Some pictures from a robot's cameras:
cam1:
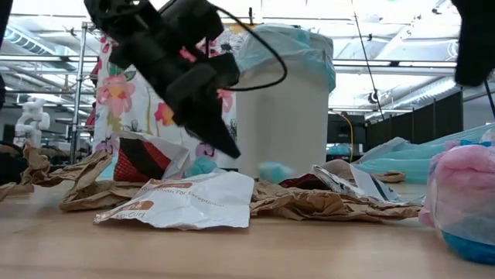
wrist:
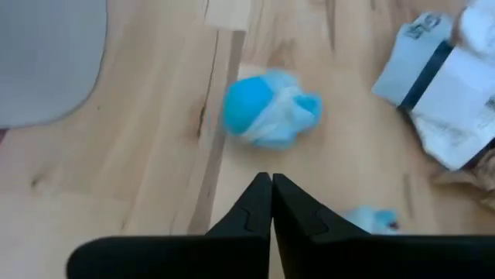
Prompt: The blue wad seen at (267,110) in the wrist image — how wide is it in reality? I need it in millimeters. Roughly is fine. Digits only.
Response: 54

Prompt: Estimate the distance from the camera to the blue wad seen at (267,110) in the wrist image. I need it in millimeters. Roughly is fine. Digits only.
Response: 138

